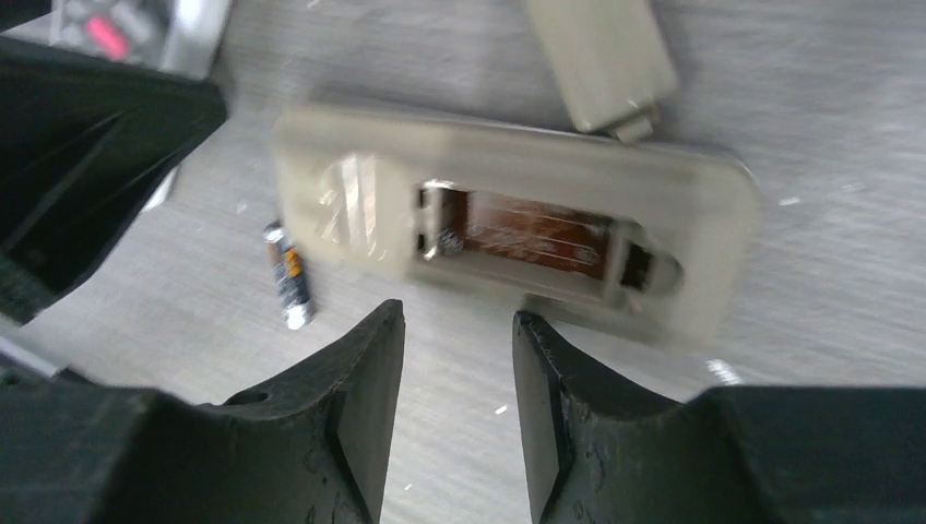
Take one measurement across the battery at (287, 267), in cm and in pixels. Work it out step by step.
Physical span ~ 4.3 cm
Edges: (276, 220), (302, 325)
Apparent span = sqrt((302 - 276)**2 + (325 - 220)**2) = 108 px
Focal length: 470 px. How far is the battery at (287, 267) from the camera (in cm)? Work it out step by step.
Distance = focal length * physical span / apparent span = 470 * 4.3 / 108 = 18.7 cm
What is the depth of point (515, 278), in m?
0.122
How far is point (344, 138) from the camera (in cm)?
12.5
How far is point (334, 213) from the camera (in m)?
0.137
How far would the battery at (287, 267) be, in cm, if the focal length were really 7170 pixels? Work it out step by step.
Distance = focal length * physical span / apparent span = 7170 * 4.3 / 108 = 285.5 cm
